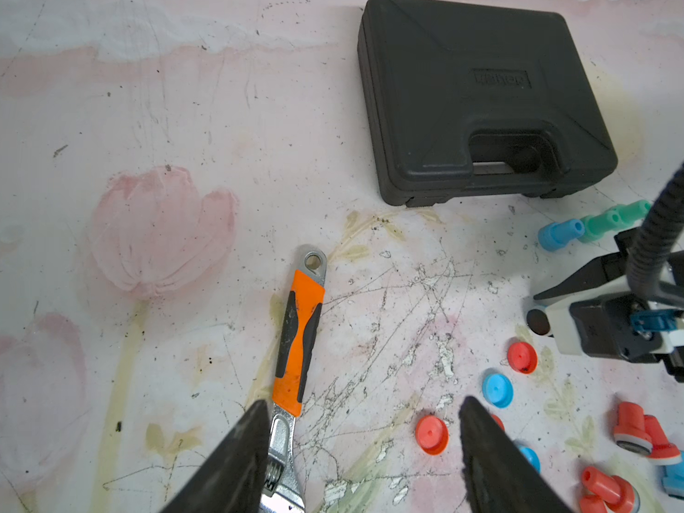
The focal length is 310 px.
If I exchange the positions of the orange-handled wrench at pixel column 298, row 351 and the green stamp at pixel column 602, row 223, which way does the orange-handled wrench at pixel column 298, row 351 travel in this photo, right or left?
right
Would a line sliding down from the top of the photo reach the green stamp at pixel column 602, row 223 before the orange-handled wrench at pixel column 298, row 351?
yes
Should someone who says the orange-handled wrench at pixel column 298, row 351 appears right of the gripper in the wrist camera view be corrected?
yes
